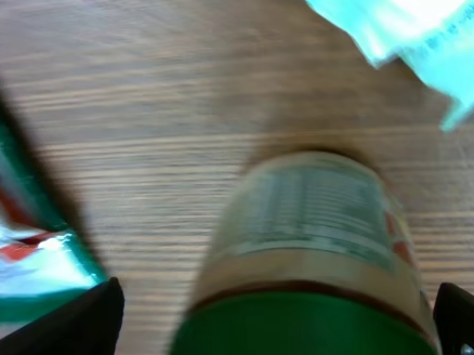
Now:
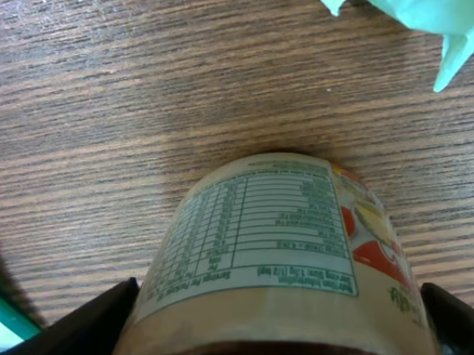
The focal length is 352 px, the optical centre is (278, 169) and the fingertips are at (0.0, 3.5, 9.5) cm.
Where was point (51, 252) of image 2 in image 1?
[123, 215]
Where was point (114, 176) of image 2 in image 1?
[182, 162]
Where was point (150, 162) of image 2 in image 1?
[214, 154]
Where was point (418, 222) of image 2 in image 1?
[422, 226]
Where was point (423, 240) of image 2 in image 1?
[425, 241]
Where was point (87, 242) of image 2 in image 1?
[151, 211]
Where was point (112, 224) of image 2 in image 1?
[173, 199]
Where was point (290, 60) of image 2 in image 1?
[334, 90]
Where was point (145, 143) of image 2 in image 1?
[212, 139]
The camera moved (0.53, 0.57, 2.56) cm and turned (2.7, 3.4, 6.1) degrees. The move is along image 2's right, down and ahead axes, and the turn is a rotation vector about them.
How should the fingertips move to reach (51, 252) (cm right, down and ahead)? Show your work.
In image 1: (123, 215)
Lens distortion: small
Corrected for the turn = (123, 215) rotated by (-2.7, -3.4, -6.1) degrees = (103, 252)
Shift in x = 103 - 51 = 52 px
Pixels from centre = 103 - 278 = -175 px
Depth = (focal length * move right - pixels from centre * move ahead) / shift = (352 * 0.53 - (-175) * 2.56) / 52 = (186.56 - (-448)) / 52 = 634.56 / 52 = 12.2 cm
Right of the camera = (x - centre x) * depth / focal length = (51 - 278) * 12.2 / 352 = -7.9 cm
Down from the camera = (y - centre y) * depth / focal length = (252 - 169) * 12.2 / 352 = 2.9 cm
Offset = (right, down, depth) - fingertips = (-7.9, 2.9, 12.2) - (0.0, 3.5, 9.5) = (-7.9, -0.6, 2.7) cm
Between the fingers? no
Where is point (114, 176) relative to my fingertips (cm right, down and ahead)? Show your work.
In image 1: (182, 162)
Lens distortion: small
Corrected for the turn = (182, 162) rotated by (-2.7, -3.4, -6.1) degrees = (160, 190)
Shift in x = 160 - 114 = 46 px
Pixels from centre = 160 - 278 = -118 px
Depth = (focal length * move right - pixels from centre * move ahead) / shift = (352 * 0.53 - (-118) * 2.56) / 46 = (186.56 - (-302.08)) / 46 = 488.64 / 46 = 10.6 cm
Right of the camera = (x - centre x) * depth / focal length = (114 - 278) * 10.6 / 352 = -4.9 cm
Down from the camera = (y - centre y) * depth / focal length = (176 - 169) * 10.6 / 352 = 0.2 cm
Offset = (right, down, depth) - fingertips = (-4.9, 0.2, 10.6) - (0.0, 3.5, 9.5) = (-4.9, -3.3, 1.1) cm
Between the fingers? no
